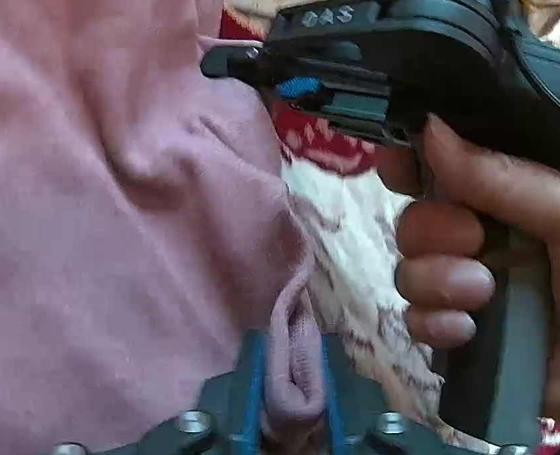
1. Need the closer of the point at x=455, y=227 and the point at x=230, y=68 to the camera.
the point at x=455, y=227
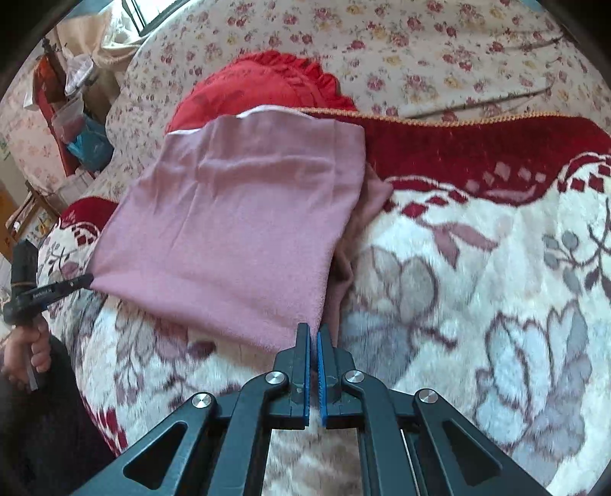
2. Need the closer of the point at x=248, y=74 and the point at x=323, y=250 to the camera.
the point at x=323, y=250
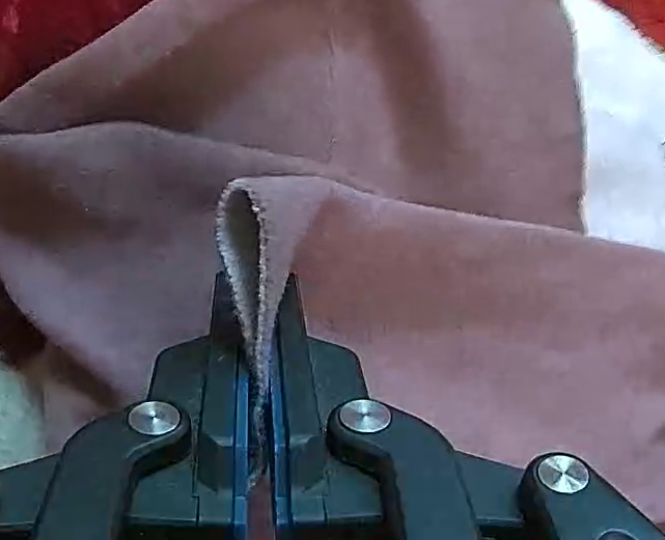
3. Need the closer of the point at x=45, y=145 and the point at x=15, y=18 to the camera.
the point at x=45, y=145
